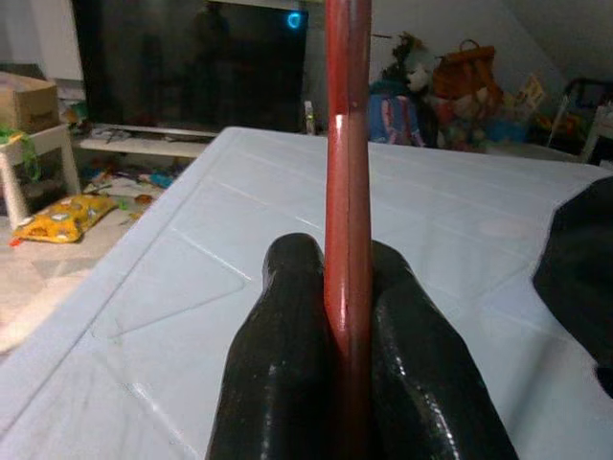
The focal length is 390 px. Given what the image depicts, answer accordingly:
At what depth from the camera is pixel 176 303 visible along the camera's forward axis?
279mm

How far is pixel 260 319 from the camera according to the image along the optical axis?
2.52 inches

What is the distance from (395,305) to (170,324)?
0.227 metres

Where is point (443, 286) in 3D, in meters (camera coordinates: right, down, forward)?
(0.117, 0.047, 0.330)

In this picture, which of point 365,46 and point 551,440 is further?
point 551,440

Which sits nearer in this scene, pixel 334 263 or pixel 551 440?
pixel 334 263

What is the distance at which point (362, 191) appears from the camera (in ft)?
0.244

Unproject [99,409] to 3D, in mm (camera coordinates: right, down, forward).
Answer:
(-108, 92, 198)

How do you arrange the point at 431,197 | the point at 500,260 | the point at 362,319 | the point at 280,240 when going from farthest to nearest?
the point at 431,197
the point at 500,260
the point at 280,240
the point at 362,319

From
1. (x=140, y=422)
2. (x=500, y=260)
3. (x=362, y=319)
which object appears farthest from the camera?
(x=500, y=260)

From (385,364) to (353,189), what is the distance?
32mm

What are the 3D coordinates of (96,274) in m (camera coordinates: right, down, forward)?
(-0.168, 0.035, 0.305)

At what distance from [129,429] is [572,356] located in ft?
0.923

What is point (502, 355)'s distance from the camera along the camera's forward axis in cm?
26.0

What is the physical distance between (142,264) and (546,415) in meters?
0.303

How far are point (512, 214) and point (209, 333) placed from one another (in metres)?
0.429

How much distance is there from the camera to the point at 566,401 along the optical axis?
228mm

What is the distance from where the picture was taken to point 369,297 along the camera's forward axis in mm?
68

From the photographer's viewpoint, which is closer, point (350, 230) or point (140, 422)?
point (350, 230)

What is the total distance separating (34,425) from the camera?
189 mm

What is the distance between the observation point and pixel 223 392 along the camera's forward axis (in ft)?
0.191

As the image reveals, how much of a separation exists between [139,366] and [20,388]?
59 mm

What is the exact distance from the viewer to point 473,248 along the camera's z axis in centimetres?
40.1
